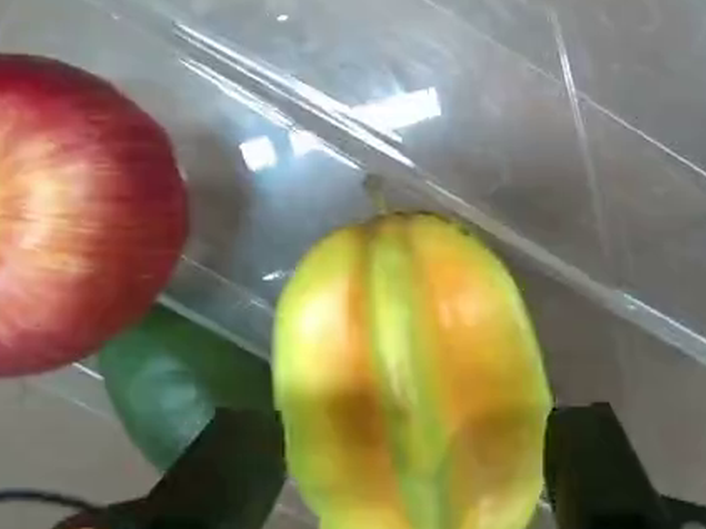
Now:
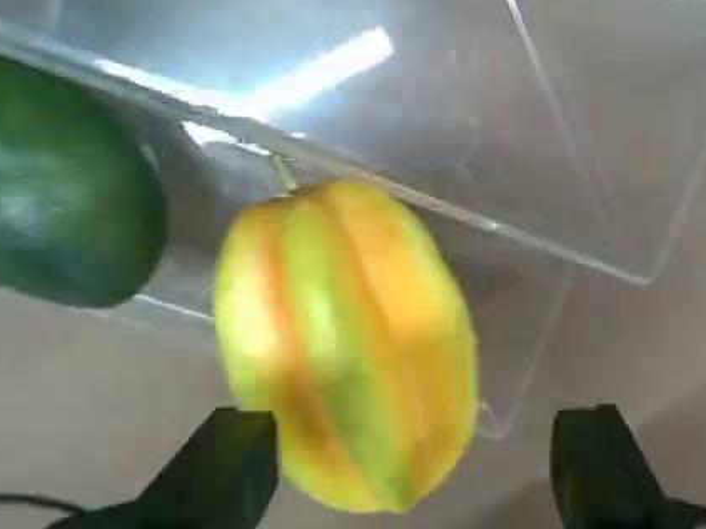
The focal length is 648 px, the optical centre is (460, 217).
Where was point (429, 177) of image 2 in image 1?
hidden
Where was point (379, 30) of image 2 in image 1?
hidden
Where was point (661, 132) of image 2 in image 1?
[678, 384]
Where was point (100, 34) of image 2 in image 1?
[254, 246]
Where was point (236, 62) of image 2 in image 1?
hidden
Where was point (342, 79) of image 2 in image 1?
hidden
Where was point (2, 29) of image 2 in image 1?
hidden
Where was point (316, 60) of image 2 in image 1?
hidden
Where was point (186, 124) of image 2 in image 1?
hidden
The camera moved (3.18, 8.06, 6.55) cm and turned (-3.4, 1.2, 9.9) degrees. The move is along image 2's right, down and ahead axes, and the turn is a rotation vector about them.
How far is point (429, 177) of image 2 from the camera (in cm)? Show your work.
Match in image 1: hidden, so can't triangulate
Estimated depth ≈ 25.8 cm
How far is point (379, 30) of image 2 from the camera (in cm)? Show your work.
Match in image 1: hidden, so can't triangulate
Estimated depth ≈ 24.7 cm
